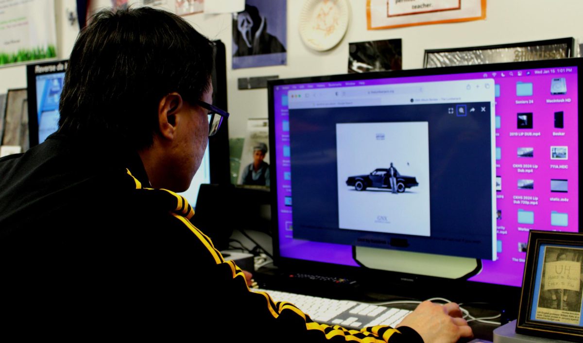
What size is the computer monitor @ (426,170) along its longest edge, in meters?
Looks like 0.550 m.

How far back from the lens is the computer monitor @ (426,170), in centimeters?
About 149.2 cm.

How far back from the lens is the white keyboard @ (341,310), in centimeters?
It's roughly 143.9 cm from the lens.

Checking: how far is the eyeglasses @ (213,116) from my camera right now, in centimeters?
About 134.9 cm from the camera.

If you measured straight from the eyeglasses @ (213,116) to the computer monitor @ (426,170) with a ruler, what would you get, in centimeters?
roughly 40.3 cm

